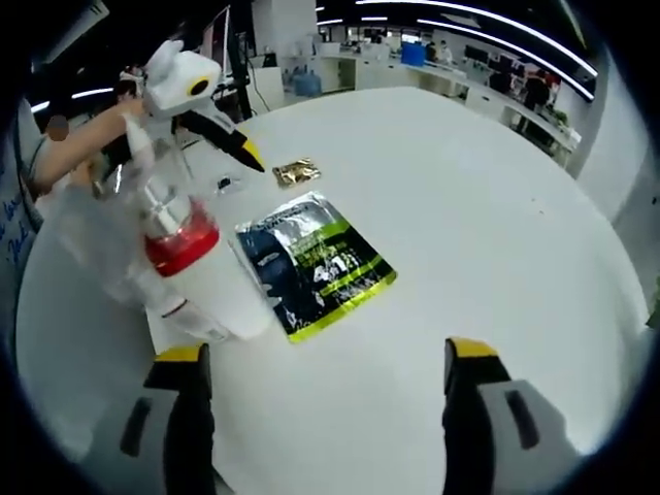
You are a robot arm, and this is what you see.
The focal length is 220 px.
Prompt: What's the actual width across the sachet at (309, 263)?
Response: 11.3 cm, roughly.

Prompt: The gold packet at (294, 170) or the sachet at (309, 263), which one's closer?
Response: That would be the sachet.

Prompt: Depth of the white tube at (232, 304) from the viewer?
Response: Close to 12.0 cm.

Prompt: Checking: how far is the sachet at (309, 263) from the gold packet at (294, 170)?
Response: Close to 17.4 cm.

